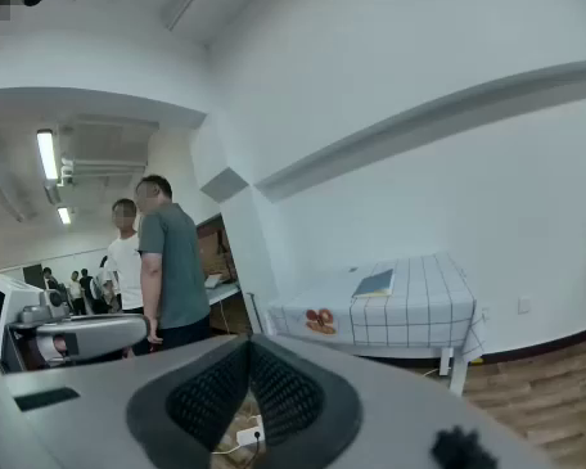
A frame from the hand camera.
(1) From where this photo was taken, how far away is the spot at column 238, row 321? Answer in metres. Answer in JSON.
Solution: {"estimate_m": 1.984}
(2) What distance separates the spot at column 211, row 104 from the camera? Answer in metres. Answer in JSON.
Solution: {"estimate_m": 1.330}
(3) Could you estimate how far the spot at column 370, row 113 is from the camera? Answer in metres. Answer in JSON.
Solution: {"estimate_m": 0.926}
(4) the spot at column 150, row 130 vs the spot at column 418, row 301, which is further away
Answer in JSON.
Solution: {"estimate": "spot at column 150, row 130"}
